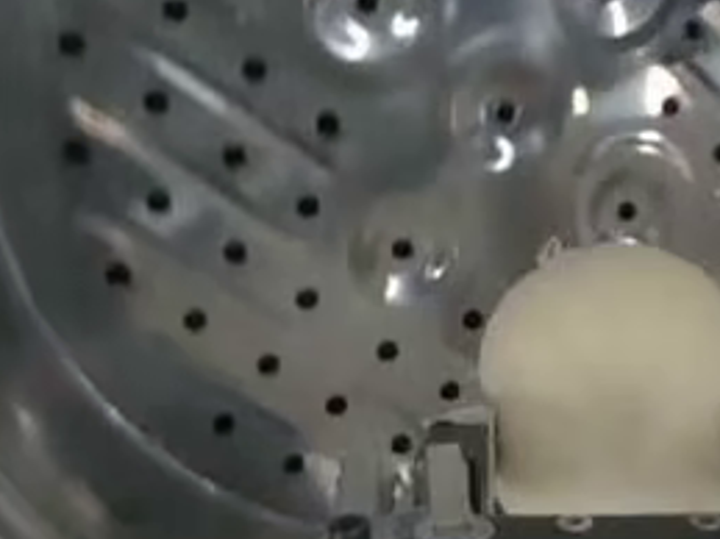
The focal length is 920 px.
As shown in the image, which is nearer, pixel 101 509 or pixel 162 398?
pixel 101 509

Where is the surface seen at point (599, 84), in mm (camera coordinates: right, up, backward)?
(70, 55, -265)

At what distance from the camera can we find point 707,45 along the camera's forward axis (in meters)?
0.265

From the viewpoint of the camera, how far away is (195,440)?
28.5 centimetres

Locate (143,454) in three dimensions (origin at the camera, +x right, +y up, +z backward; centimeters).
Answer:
(-5.7, -5.0, -27.8)

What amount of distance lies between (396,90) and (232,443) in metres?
0.113

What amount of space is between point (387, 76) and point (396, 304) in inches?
2.61

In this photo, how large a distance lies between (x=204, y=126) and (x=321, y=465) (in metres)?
0.105

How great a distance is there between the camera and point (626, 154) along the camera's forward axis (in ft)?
0.886

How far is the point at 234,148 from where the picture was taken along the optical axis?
26.4cm

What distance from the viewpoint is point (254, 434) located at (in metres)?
0.286

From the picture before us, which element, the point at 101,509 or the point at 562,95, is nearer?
the point at 101,509

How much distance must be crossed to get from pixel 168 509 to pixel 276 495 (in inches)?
1.44

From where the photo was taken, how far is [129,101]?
0.850 feet

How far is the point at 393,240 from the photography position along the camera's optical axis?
27.3cm

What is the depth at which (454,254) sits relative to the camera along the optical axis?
0.275 metres

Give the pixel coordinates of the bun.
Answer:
(618, 373)
